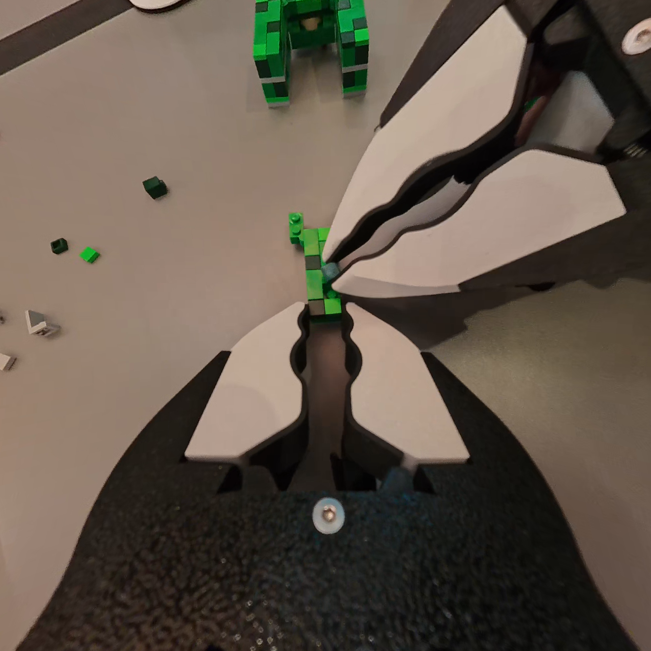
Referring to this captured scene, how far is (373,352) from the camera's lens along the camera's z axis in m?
0.095

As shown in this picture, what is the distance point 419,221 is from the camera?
162mm

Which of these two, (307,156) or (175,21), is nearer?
(307,156)

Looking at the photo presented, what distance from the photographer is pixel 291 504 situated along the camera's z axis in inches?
2.01

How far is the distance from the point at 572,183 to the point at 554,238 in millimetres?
14

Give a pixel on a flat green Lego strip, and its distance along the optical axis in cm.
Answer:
[315,285], 13.4 cm

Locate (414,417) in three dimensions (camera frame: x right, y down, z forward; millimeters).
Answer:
(24, 24, 72)

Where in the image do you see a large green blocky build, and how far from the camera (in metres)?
(309,42), 0.197 metres

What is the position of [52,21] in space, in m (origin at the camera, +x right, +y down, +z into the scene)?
(-0.243, -0.270, 0.243)

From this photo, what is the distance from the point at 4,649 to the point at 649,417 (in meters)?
0.299

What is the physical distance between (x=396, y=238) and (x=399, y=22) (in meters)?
0.226

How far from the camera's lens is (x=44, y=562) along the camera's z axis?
0.125m

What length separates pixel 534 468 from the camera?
6.1 centimetres

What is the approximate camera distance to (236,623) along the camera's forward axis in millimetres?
38

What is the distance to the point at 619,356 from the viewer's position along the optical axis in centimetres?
13.0

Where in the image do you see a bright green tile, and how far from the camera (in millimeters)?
(89,254), 167 millimeters

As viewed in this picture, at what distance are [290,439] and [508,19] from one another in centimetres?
12.6

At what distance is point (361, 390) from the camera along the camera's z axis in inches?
3.15

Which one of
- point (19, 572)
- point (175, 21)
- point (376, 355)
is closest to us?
point (376, 355)

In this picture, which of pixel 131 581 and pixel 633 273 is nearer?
pixel 131 581
